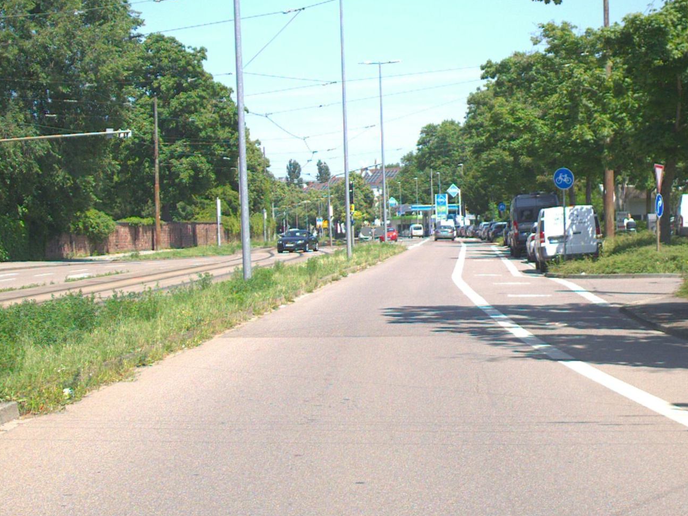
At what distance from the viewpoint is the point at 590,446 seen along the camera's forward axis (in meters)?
12.5

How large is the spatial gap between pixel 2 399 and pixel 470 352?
24.7ft

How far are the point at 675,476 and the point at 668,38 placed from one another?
123 ft

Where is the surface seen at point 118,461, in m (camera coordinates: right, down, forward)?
(-1.44, 1.29, 11.68)

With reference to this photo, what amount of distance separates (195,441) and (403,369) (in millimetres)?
5924

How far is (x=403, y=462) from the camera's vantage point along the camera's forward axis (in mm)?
11619

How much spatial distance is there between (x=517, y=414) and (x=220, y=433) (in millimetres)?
2653

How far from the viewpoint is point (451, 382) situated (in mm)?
16943

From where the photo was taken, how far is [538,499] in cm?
1019

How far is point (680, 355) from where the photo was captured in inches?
790

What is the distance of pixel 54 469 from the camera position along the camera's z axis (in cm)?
1121

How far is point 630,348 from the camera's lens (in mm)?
21059

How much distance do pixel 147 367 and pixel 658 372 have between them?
5.08 m

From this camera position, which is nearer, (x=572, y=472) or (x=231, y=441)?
(x=572, y=472)

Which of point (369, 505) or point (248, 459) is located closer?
point (369, 505)

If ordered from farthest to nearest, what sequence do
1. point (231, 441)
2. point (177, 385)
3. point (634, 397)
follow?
point (177, 385) → point (634, 397) → point (231, 441)

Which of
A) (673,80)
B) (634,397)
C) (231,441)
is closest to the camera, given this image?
(231,441)

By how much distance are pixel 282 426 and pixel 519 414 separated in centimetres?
197

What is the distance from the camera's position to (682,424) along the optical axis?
44.8 ft

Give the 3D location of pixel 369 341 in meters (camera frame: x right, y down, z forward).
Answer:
(0.31, 1.01, 22.29)

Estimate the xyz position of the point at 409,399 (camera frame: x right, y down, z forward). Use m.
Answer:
(0.55, 1.19, 15.47)

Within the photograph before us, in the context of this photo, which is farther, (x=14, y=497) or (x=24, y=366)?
(x=24, y=366)

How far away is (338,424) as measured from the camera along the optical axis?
13.6 meters
